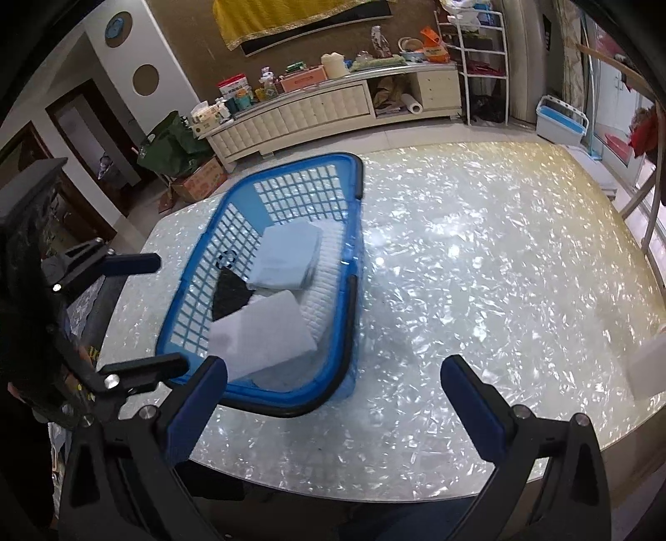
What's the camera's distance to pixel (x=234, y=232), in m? 0.291 m
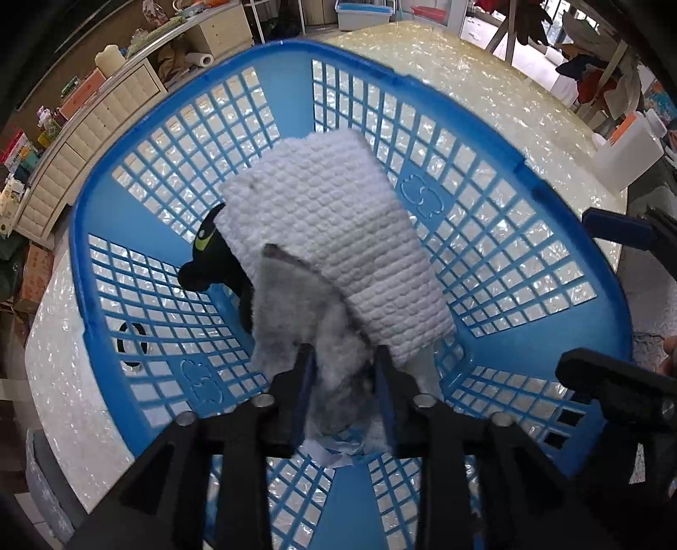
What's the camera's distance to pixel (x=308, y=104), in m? 0.136 m
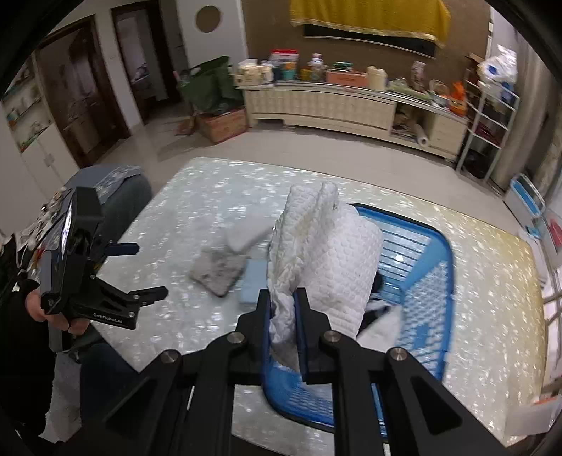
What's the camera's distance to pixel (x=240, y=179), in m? 0.525 m
